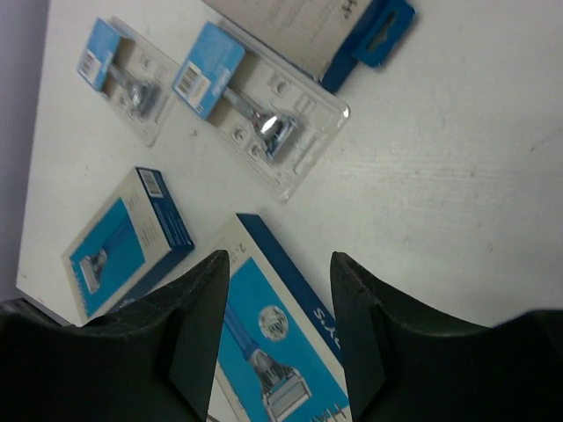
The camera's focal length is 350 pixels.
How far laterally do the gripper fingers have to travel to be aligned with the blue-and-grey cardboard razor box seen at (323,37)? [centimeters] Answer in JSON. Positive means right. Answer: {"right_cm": 3.6}
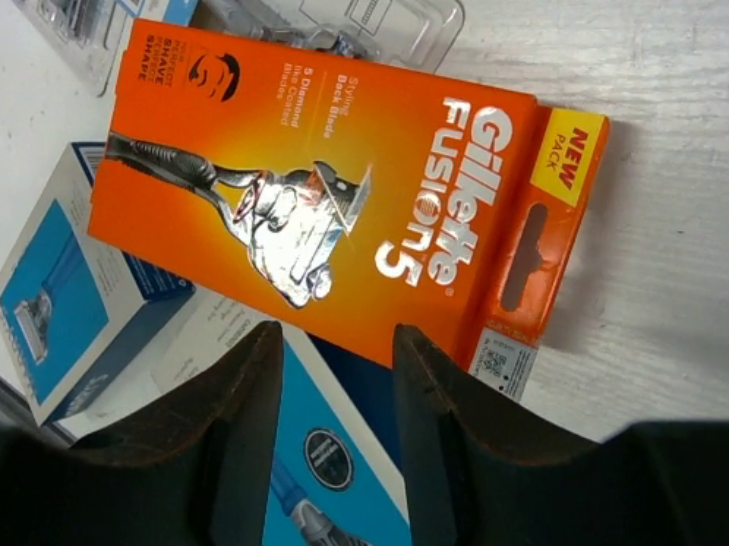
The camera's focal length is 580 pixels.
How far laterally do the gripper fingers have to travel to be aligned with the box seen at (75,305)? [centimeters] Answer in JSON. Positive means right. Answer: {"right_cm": -16.4}
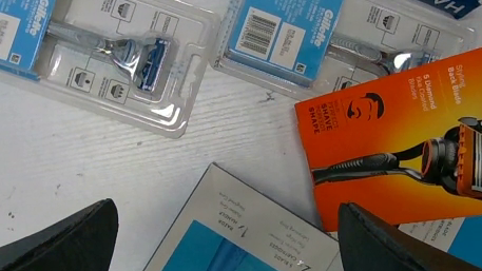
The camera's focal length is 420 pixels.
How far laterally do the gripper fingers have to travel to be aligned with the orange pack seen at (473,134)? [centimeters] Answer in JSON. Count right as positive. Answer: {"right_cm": 13.7}
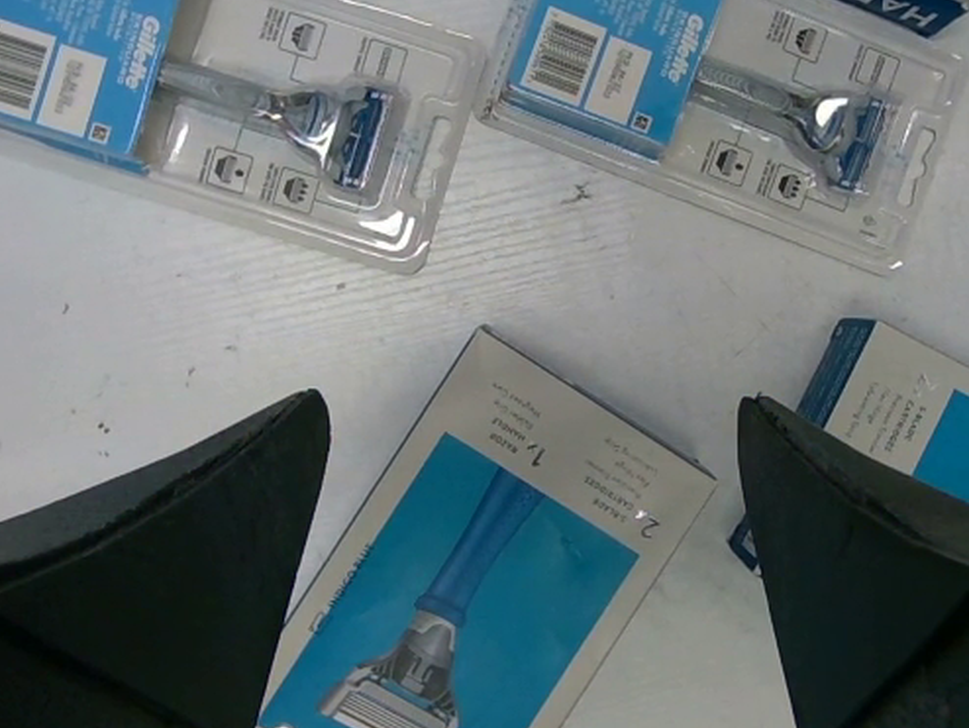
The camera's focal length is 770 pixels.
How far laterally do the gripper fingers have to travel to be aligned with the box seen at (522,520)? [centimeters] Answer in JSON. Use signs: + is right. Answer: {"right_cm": -1.0}
